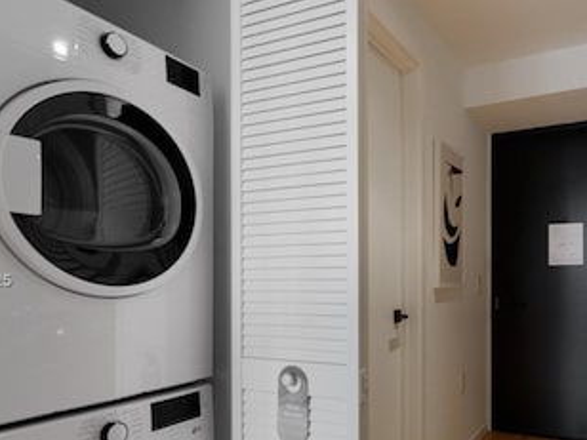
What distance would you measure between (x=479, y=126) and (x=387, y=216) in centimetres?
147

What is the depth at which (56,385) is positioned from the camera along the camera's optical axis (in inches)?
41.3

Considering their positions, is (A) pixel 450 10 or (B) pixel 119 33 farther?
(A) pixel 450 10

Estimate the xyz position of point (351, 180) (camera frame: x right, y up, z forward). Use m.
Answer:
(0.14, 0.08, 1.12)

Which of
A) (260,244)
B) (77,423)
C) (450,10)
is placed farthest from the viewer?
(450,10)

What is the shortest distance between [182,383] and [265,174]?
56cm

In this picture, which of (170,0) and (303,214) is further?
(170,0)

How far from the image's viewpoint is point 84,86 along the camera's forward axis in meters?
1.17

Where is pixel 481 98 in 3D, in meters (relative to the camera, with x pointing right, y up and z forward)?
(1.15, 0.73, 3.02)

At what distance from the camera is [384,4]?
218cm

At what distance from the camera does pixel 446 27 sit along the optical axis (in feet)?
8.74

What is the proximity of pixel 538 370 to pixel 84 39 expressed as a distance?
10.3ft

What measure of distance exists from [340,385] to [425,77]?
186 cm

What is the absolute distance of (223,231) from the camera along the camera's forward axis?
4.90 feet

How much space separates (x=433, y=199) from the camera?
2.51 meters

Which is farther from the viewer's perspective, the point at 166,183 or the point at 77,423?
the point at 166,183

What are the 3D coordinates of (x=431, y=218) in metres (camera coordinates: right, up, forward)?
(0.70, 0.01, 2.47)

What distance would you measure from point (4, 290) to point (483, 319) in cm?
296

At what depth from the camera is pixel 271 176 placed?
125 centimetres

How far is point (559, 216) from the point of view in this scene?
3.13 m

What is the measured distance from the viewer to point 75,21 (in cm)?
118

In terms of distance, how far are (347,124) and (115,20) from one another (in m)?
1.11

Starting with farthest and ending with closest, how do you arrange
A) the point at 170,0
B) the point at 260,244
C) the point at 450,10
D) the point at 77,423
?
the point at 450,10
the point at 170,0
the point at 260,244
the point at 77,423
